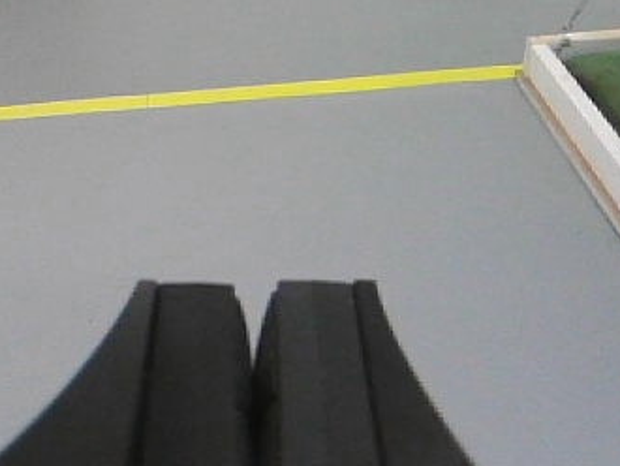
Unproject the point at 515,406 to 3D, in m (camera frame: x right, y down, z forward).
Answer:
(0.261, 0.218, 1.248)

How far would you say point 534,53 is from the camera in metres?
1.798

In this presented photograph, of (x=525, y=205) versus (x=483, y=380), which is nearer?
(x=483, y=380)

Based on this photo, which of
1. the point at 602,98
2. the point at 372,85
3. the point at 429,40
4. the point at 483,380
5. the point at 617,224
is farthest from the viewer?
the point at 429,40

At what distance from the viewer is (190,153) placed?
5.570 ft

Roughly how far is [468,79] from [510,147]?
245 mm

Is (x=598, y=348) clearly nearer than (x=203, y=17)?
Yes

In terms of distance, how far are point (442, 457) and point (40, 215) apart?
5.012ft

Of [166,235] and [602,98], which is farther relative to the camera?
[602,98]

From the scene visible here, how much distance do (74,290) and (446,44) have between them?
1.005m

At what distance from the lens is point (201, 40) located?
2.039 metres

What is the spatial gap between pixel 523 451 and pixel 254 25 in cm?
122.1

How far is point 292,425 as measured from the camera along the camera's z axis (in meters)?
0.108

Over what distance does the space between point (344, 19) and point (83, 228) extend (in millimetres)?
869

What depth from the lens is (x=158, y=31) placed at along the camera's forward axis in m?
2.076

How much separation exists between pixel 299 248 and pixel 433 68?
628 millimetres

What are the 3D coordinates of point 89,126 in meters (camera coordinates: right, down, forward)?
(-0.429, -0.204, 1.773)

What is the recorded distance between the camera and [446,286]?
1.418 meters

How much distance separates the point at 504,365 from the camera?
4.273 ft

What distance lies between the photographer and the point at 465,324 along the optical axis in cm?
135.9

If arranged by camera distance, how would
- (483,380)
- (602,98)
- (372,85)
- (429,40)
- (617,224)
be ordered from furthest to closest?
(429,40) > (372,85) > (602,98) > (617,224) > (483,380)

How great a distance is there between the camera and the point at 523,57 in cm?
195.2

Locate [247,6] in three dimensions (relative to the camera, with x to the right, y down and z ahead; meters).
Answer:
(-0.150, -0.538, 2.162)
